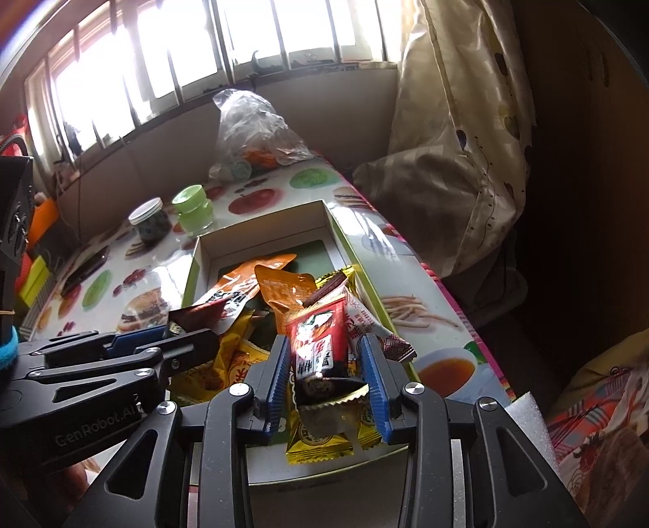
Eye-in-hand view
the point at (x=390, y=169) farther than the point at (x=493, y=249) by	11 centimetres.
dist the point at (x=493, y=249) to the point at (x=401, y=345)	46 centimetres.
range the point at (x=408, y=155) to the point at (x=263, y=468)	61 centimetres.
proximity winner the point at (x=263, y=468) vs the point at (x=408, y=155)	The point at (x=263, y=468).
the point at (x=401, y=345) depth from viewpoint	12 centimetres.
